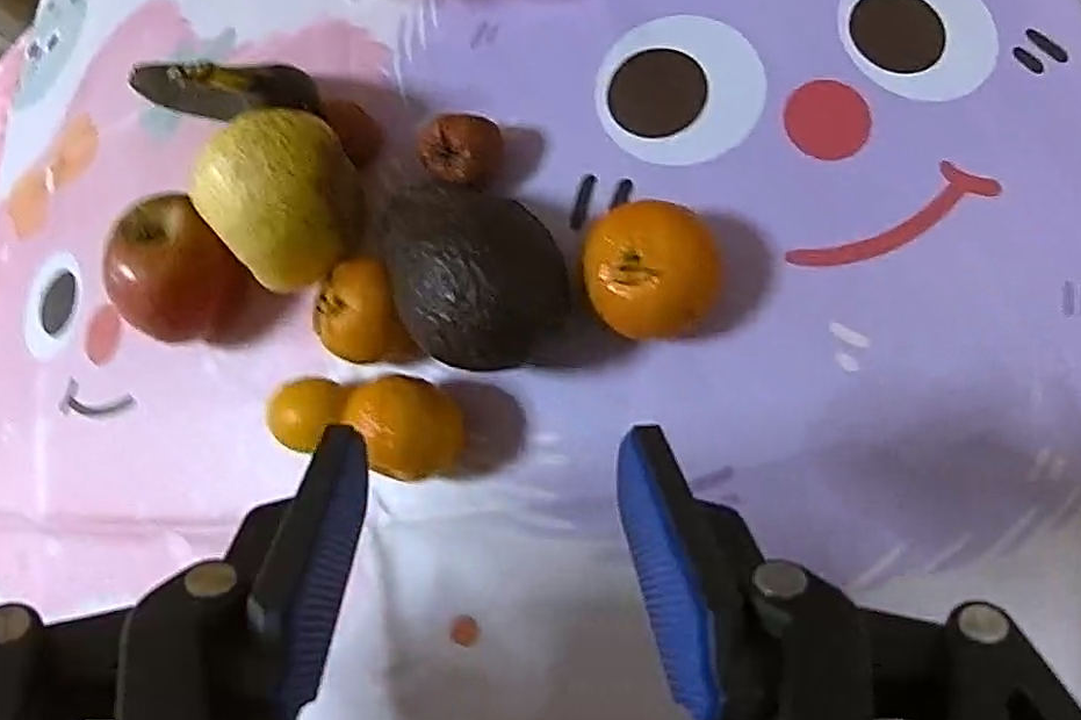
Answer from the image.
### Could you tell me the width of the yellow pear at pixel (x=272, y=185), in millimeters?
56 millimetres

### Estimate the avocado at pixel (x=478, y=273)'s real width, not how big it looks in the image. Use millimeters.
56 millimetres

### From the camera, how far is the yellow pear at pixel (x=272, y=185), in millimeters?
241 millimetres

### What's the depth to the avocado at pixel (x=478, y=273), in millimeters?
216 millimetres

